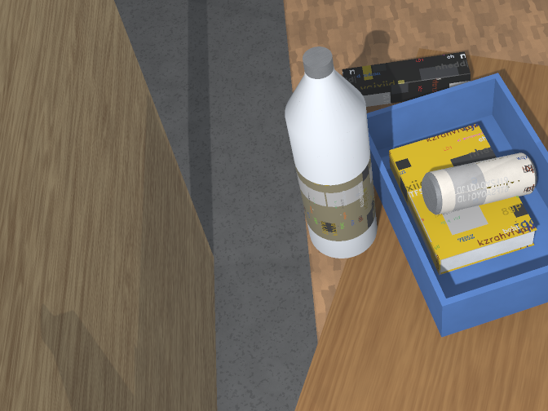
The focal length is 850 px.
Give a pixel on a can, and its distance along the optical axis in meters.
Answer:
(479,183), 1.014 meters

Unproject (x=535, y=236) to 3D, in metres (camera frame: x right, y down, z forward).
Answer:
(0.325, 0.038, 1.047)

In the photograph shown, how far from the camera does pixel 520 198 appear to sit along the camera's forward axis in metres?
1.08

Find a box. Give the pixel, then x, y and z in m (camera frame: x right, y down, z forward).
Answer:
(408, 77), at (0.189, -0.179, 1.185)

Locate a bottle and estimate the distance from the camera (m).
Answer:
[332,157], 0.911 m

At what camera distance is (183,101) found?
2.46m

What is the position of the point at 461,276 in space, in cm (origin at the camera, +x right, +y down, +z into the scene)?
(22.9, 8.6, 103.1)

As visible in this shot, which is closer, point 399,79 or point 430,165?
point 430,165

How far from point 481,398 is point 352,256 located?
240 millimetres

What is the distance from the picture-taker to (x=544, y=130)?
1.15m

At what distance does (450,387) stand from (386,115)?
1.197 ft

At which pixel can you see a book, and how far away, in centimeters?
[463,226], 102.7 centimeters

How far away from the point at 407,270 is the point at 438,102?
23.4cm

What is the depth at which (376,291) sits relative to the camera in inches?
40.92

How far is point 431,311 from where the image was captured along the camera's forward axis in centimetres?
100.1

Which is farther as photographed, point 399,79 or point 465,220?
point 399,79

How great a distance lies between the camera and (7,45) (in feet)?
3.11

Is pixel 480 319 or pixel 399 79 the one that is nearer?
pixel 480 319

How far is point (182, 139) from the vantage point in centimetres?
237.3

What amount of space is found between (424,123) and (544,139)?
163 millimetres

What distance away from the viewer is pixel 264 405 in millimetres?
1877
